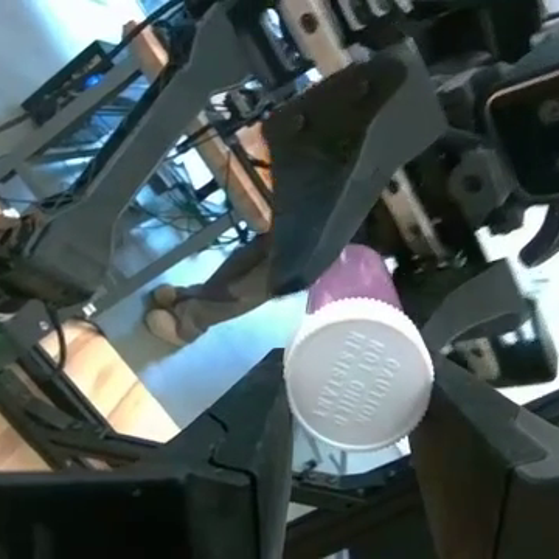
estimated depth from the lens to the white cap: 8.4 centimetres
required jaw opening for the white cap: 2.5 centimetres
